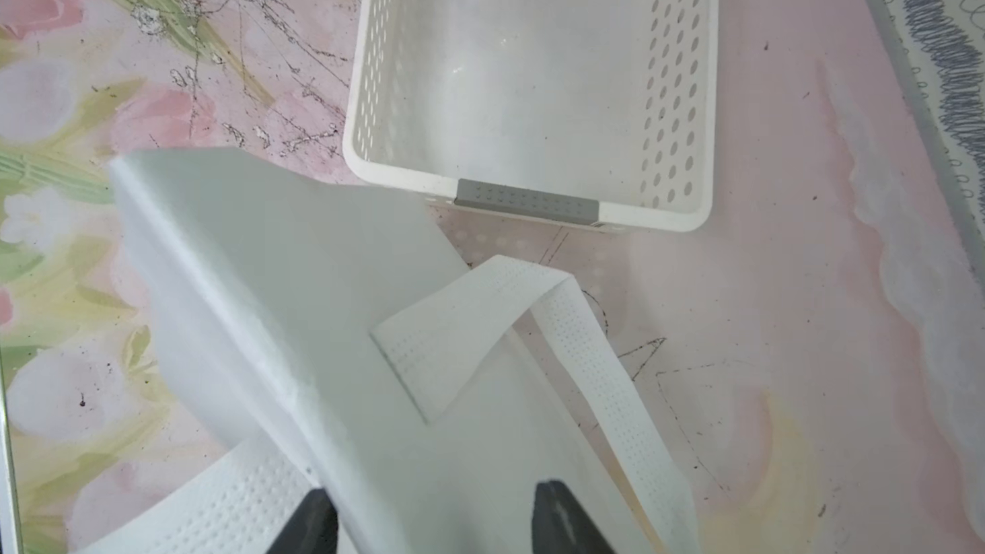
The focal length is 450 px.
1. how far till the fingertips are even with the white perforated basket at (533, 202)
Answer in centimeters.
17.3 cm.
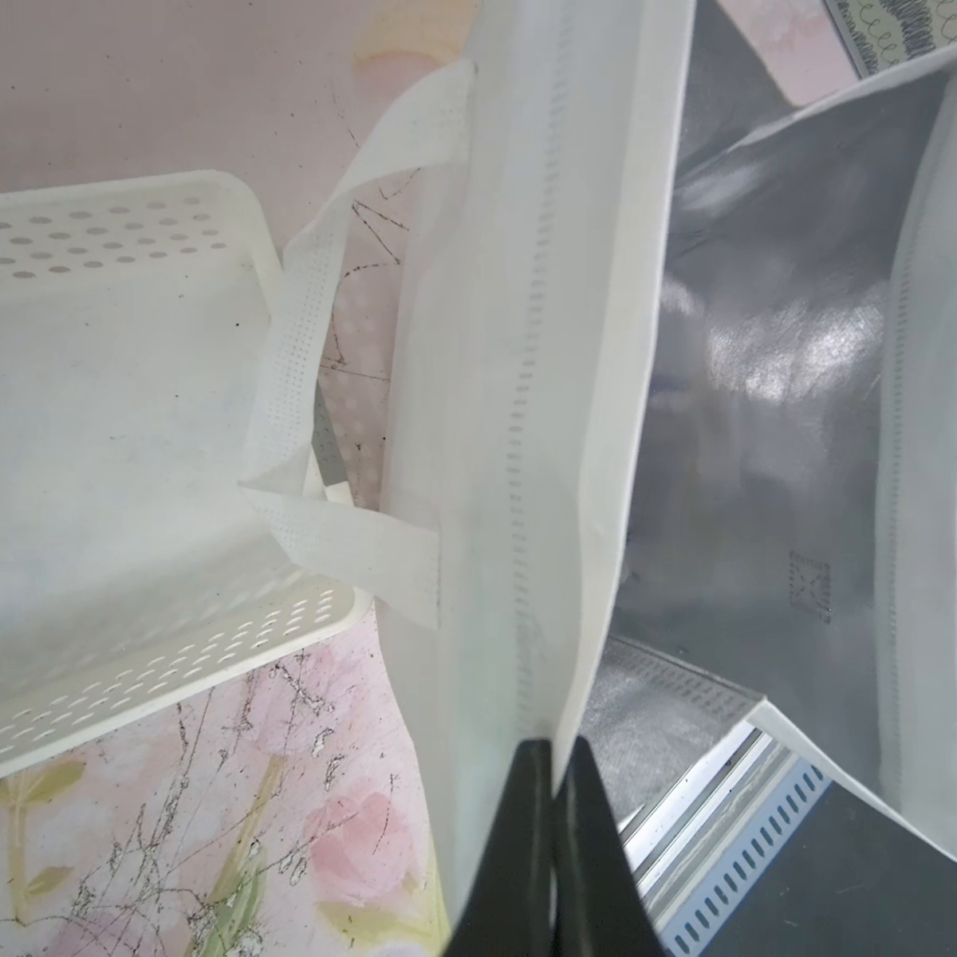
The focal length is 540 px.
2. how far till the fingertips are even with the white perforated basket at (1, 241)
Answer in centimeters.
19.9 cm.
